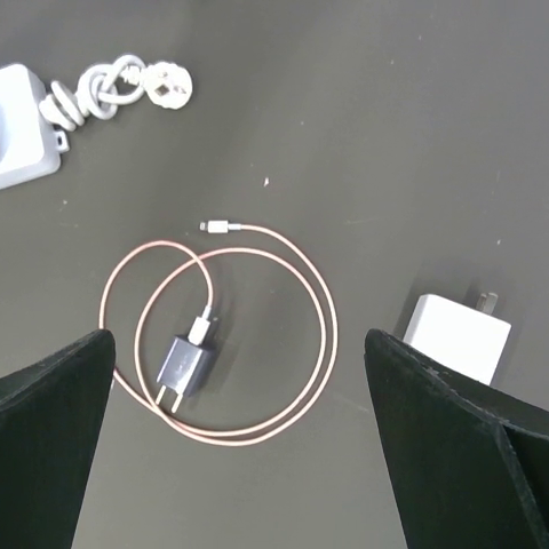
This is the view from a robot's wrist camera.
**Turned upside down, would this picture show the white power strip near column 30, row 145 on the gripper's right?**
Yes

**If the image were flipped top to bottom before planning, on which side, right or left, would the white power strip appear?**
Left

